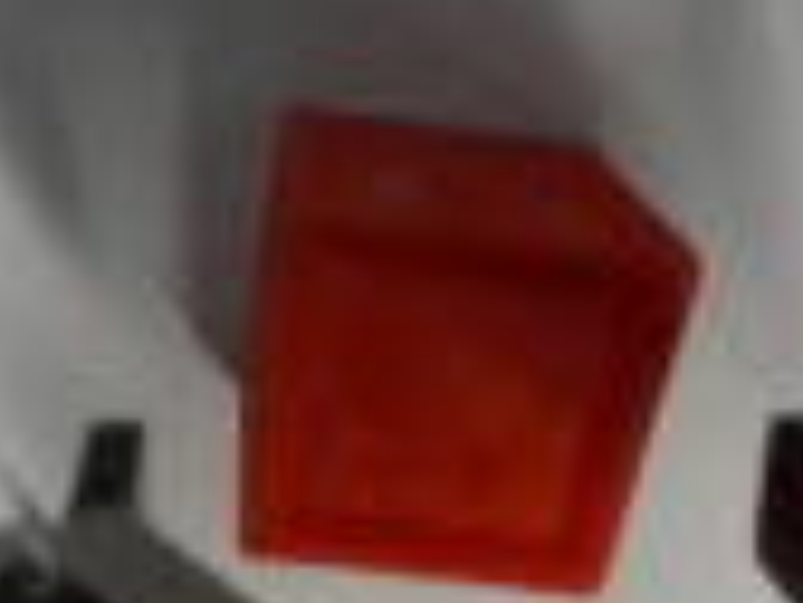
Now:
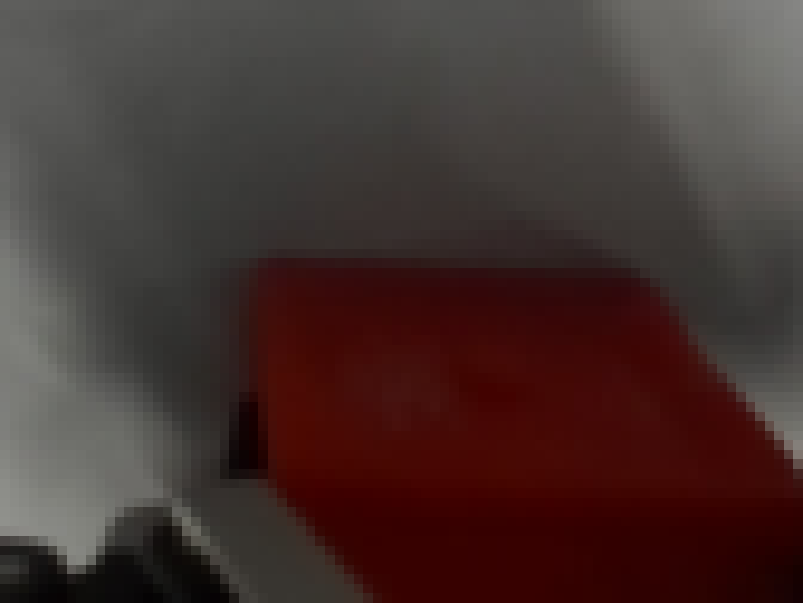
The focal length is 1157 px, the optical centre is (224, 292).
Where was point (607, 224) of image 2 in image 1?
[574, 102]
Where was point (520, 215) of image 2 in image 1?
[506, 88]
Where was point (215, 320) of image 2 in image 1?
[252, 159]
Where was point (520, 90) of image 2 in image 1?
out of view
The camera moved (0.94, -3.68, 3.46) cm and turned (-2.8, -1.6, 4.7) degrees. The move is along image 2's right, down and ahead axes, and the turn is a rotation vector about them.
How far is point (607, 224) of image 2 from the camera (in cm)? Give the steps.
Same point in image 1: (574, 102)
Lens distortion: small
With the camera's turn undone = (574, 102) rotated by (2.8, 1.6, -4.7) degrees = (594, 11)
Parallax in y = 11 - 224 = -213 px
Pixels from centre = 11 - 292 = -281 px
Depth = (focal length * move down - pixels from centre * move ahead) / parallax = (1157 * (-3.68) - (-281) * 3.46) / (-213) = (-4257.76 - (-972.26)) / (-213) = -3285.5 / (-213) = 15.4 cm
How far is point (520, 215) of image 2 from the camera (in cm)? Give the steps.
Same point in image 1: (506, 88)
Lens distortion: small
With the camera's turn undone = (506, 88) rotated by (2.8, 1.6, -4.7) degrees = (523, 3)
Parallax in y = 3 - 215 = -212 px
Pixels from centre = 3 - 292 = -289 px
Depth = (focal length * move down - pixels from centre * move ahead) / parallax = (1157 * (-3.68) - (-289) * 3.46) / (-212) = (-4257.76 - (-999.94)) / (-212) = -3257.82 / (-212) = 15.4 cm
